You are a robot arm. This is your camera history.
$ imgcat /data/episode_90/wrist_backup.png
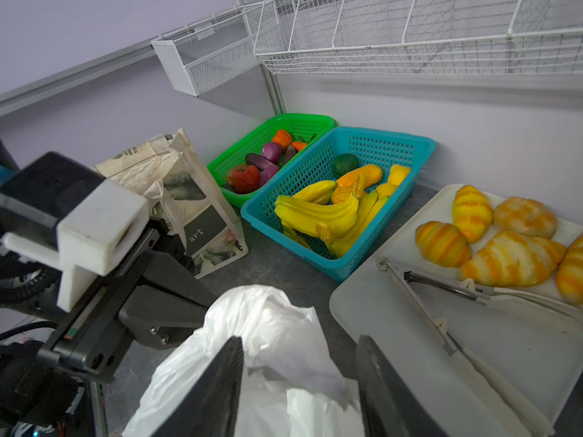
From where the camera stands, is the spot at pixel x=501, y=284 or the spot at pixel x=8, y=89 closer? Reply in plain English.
Of the spot at pixel x=8, y=89 and the spot at pixel x=501, y=284, the one nearer the lens is the spot at pixel x=501, y=284.
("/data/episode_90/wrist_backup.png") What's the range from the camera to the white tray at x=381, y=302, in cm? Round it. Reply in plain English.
The white tray at x=381, y=302 has a depth from the camera of 39 cm.
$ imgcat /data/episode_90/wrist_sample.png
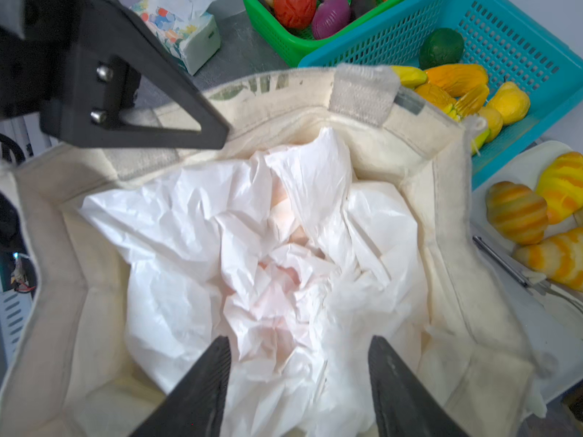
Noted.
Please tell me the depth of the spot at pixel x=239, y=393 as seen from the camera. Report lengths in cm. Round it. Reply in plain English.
The z-distance from the camera to the spot at pixel x=239, y=393 is 17 cm.
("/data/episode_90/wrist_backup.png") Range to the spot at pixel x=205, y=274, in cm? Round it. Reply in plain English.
The spot at pixel x=205, y=274 appears at a camera distance of 55 cm.
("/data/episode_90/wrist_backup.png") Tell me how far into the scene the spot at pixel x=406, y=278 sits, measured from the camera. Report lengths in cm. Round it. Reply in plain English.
In camera coordinates, the spot at pixel x=406, y=278 has a depth of 39 cm.
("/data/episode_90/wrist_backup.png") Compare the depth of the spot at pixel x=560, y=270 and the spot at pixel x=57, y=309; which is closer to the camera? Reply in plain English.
For the spot at pixel x=560, y=270 versus the spot at pixel x=57, y=309, closer to the camera is the spot at pixel x=57, y=309.
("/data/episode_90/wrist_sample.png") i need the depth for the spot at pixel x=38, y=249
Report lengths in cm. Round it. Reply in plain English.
The spot at pixel x=38, y=249 sits 13 cm from the camera.
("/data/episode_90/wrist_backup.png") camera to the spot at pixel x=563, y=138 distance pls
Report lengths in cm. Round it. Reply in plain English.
From the lens, the spot at pixel x=563, y=138 is about 36 cm away.
